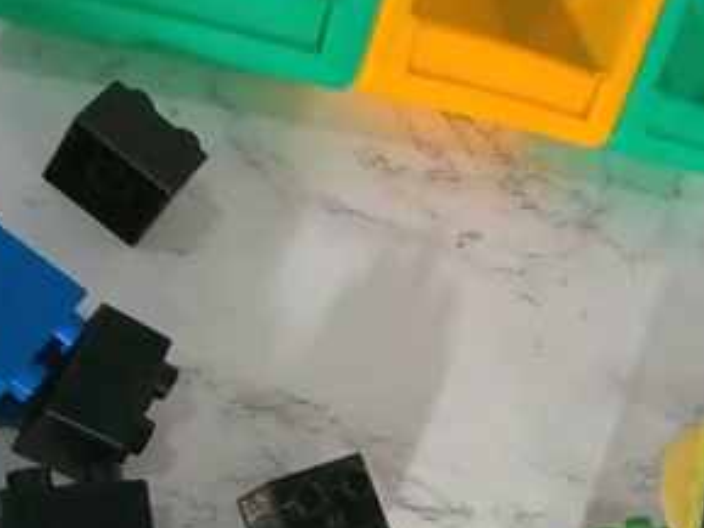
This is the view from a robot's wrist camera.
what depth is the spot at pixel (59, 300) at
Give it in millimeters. About 231 millimeters
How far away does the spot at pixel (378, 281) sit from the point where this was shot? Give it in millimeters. About 327 millimeters
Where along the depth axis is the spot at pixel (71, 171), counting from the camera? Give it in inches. About 10.7 inches
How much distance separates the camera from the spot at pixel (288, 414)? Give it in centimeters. About 28.6 centimeters
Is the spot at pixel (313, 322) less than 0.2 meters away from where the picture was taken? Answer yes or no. No
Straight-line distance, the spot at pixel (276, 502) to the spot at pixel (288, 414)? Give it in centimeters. About 4.0 centimeters
